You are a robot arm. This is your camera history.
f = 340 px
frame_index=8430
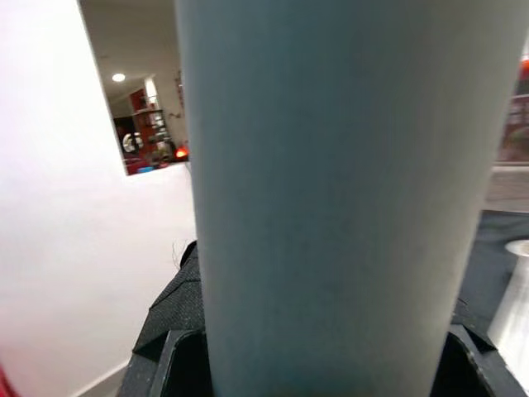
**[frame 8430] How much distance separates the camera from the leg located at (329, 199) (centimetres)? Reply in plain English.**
Estimated at 4.4 centimetres.

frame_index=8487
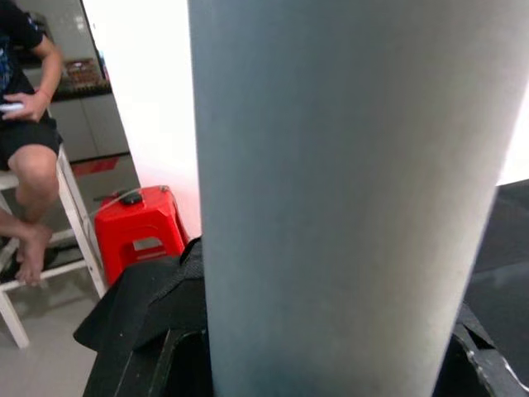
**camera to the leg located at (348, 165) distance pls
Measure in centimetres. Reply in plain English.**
The leg located at (348, 165) sits about 4.3 centimetres away.

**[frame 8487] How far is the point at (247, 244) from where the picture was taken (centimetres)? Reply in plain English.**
Estimated at 5.2 centimetres.

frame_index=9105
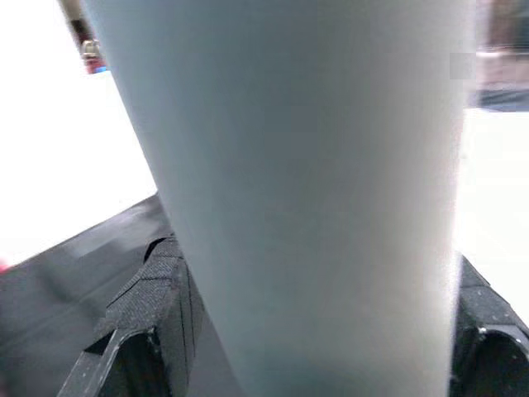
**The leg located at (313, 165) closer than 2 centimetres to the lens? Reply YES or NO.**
NO

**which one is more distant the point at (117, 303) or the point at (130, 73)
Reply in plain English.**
The point at (117, 303) is the more distant one.

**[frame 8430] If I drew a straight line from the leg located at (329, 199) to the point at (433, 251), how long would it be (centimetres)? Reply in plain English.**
I'd say 1.8 centimetres.

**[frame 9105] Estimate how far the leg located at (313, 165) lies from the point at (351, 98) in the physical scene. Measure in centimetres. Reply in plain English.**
Close to 0.9 centimetres.

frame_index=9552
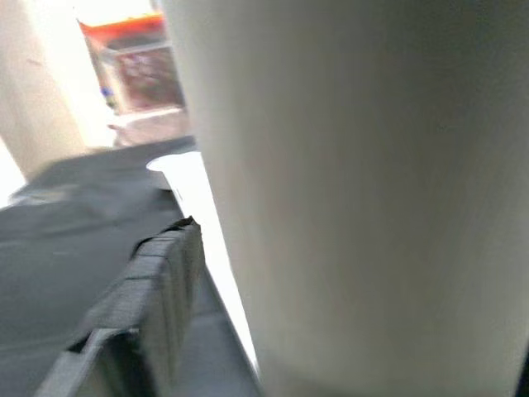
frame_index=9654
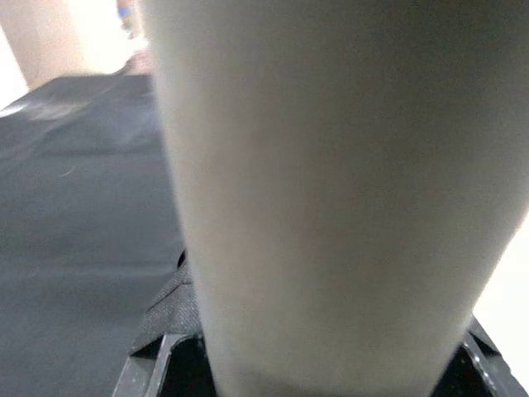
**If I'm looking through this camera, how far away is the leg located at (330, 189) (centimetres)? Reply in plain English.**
Around 4.5 centimetres.

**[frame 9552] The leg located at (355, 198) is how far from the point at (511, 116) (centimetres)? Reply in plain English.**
I'd say 2.5 centimetres.

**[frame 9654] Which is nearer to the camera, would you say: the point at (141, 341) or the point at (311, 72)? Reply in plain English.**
The point at (311, 72) is nearer.

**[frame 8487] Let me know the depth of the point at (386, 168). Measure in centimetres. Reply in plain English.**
Looks like 4.3 centimetres.

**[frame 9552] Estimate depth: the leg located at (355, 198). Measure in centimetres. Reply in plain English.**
Depth: 5.1 centimetres.

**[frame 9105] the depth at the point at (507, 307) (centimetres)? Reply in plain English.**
Somewhere near 6.2 centimetres.

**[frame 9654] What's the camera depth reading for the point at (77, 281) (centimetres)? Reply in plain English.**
Close to 24.3 centimetres.

